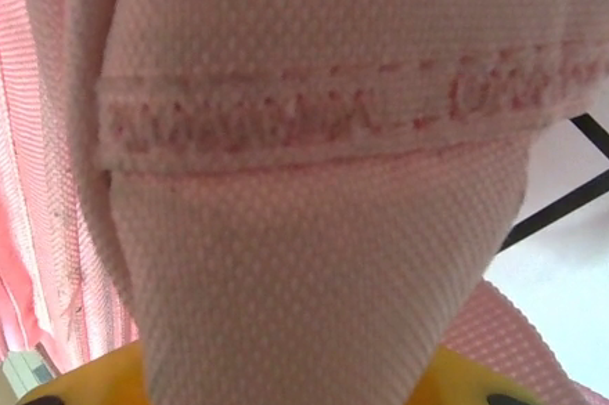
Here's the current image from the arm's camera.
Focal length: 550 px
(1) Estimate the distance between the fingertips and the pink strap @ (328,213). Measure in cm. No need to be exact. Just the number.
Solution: 5
